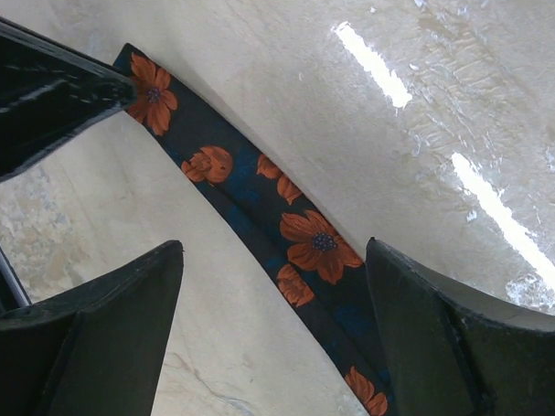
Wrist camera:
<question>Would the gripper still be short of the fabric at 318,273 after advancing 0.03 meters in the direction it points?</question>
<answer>No.</answer>
